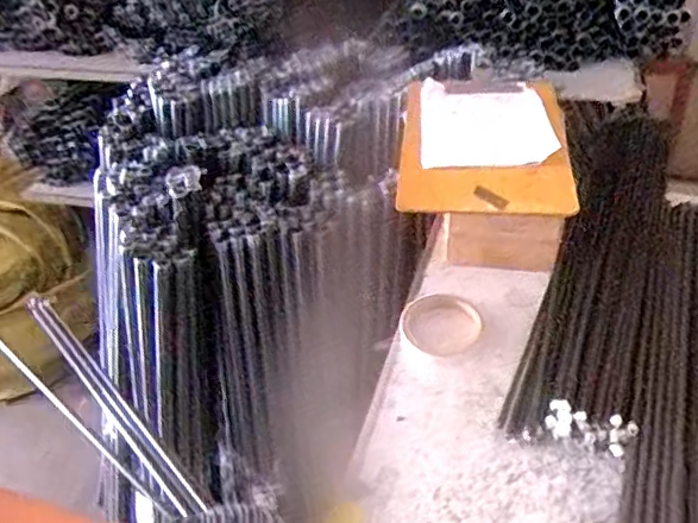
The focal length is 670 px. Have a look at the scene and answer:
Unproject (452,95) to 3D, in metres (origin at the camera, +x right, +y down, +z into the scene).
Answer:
(0.137, -0.220, 0.882)

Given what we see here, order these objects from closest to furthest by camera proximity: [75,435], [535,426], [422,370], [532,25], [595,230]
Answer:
[535,426], [422,370], [595,230], [532,25], [75,435]

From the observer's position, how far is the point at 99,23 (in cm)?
134.6

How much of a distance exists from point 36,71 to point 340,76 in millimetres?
658

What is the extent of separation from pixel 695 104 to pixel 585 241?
1.667 m

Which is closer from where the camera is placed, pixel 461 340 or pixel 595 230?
pixel 461 340

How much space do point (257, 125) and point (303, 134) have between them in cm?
8.5

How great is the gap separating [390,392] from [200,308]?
42.5 centimetres

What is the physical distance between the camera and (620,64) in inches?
44.61

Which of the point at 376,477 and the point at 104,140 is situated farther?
the point at 104,140

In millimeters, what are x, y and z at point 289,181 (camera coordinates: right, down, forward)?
(-97, -131, 1085)

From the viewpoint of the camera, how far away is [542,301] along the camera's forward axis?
745 mm

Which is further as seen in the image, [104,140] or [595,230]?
[104,140]

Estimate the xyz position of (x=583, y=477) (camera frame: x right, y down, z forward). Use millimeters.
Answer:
(209, 192, 593)

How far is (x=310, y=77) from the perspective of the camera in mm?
1133

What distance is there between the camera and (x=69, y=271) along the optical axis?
173.9cm

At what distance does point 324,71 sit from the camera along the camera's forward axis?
1.130 m

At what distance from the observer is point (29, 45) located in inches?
55.81

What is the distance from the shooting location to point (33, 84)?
1.968 m

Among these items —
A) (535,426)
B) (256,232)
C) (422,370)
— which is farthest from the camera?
(256,232)

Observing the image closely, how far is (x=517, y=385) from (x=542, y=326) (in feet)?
0.275

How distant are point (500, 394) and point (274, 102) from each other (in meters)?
0.662

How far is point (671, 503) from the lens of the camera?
562 millimetres
